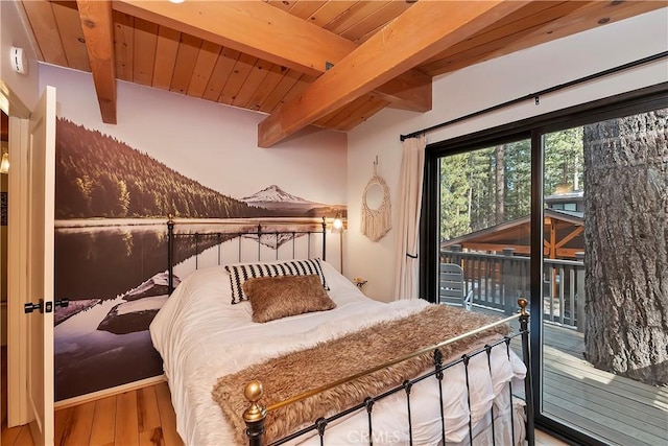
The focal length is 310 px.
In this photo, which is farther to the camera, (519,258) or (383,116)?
(383,116)

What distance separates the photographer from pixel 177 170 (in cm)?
263

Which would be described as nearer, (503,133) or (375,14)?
(375,14)

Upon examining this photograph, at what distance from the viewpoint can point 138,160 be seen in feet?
8.12

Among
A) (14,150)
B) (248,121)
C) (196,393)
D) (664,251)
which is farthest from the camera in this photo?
(248,121)

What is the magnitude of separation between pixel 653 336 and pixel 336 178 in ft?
9.31

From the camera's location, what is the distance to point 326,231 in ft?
11.5

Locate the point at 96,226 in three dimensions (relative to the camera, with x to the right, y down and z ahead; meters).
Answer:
(-1.80, 0.02, 2.32)

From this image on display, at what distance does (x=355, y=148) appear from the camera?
359 centimetres

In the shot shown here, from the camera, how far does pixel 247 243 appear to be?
3004 millimetres

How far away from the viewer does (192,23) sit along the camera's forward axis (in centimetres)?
146

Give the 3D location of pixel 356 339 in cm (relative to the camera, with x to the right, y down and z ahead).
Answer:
(12, 61, 159)

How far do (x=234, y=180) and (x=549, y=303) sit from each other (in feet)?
8.97

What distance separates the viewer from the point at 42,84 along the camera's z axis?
218 centimetres

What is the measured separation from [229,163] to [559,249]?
2.74 meters

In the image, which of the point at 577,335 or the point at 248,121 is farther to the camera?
the point at 248,121

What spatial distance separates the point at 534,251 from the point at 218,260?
2.57 metres

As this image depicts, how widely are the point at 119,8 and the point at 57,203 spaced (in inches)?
61.7

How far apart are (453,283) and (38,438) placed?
9.91 feet

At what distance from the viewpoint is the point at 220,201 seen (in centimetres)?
284

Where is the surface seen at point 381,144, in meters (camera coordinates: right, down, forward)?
(0.50, -0.83, 3.23)

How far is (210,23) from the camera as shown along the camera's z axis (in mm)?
1506

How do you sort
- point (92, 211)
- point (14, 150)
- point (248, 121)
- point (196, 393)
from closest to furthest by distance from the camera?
point (196, 393)
point (14, 150)
point (92, 211)
point (248, 121)
